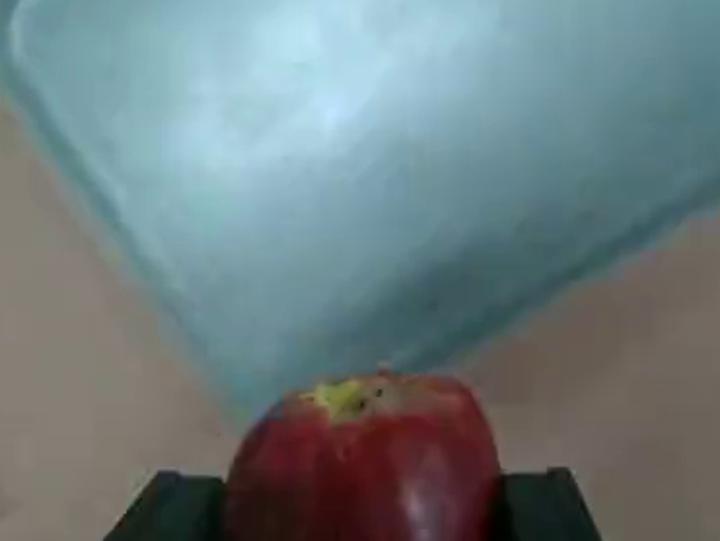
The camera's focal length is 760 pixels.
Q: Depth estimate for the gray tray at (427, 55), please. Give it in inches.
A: Depth: 13.1 in.
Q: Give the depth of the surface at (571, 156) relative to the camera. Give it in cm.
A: That's 33.8 cm.
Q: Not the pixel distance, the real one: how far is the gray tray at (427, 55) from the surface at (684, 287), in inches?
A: Just about 6.4 in.
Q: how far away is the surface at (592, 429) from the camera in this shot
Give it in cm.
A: 36.3 cm, roughly.
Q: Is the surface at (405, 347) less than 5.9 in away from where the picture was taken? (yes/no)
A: no
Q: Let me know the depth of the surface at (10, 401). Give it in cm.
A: Looks like 37.9 cm.
